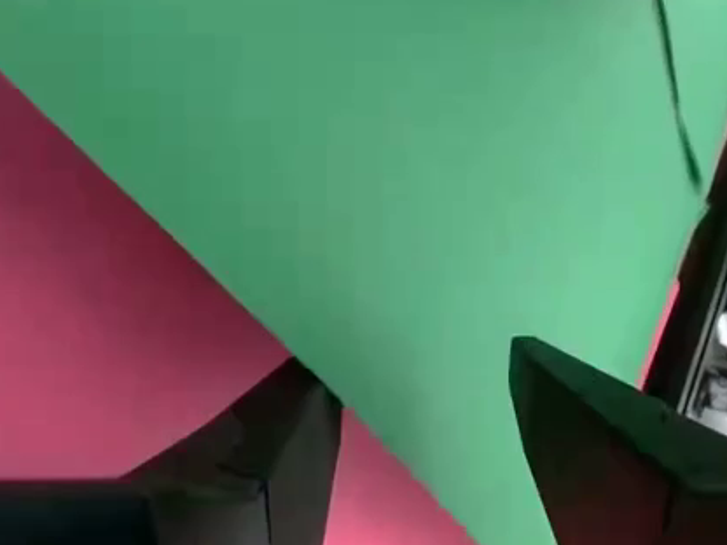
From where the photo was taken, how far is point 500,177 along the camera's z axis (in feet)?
0.553

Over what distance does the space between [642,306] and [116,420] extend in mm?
242

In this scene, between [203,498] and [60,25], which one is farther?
[60,25]

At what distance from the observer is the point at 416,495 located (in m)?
0.153

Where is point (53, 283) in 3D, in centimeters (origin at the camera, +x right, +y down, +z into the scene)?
(-4.8, 0.2, 8.8)

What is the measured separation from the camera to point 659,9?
0.244m

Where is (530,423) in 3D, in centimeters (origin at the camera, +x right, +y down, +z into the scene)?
(2.8, 2.5, 9.4)

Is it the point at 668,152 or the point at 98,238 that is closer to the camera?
the point at 98,238

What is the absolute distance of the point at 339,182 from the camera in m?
0.124

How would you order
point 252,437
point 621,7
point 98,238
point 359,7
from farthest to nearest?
point 621,7 → point 359,7 → point 98,238 → point 252,437

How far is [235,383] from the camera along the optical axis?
0.364 feet

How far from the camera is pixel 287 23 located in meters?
0.111

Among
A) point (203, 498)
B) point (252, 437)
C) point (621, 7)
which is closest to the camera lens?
point (203, 498)

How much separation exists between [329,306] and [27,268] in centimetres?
5.9

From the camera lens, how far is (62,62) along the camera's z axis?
8.4 cm

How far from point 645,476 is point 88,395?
82 millimetres

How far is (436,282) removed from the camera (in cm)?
15.1

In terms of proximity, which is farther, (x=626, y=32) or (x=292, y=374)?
(x=626, y=32)

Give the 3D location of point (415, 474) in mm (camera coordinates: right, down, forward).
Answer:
(14, 54, 152)

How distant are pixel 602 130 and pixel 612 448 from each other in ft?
0.581

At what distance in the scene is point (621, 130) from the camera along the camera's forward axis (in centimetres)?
22.8

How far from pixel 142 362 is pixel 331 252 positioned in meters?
0.045
